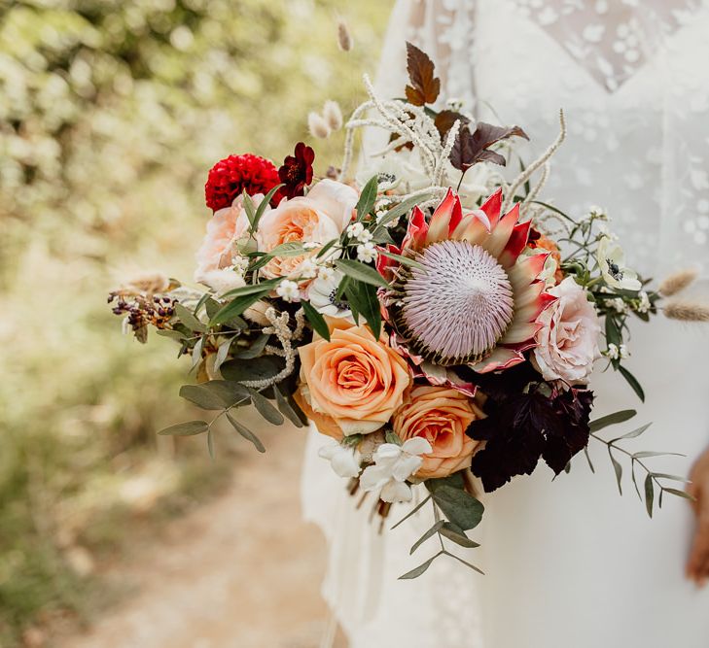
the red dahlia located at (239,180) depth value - 0.904 m.
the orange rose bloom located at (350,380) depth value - 0.844 m.
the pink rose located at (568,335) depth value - 0.850 m.
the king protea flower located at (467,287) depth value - 0.819 m.
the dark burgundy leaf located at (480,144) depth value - 0.884 m.
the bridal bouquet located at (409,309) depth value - 0.831 m.
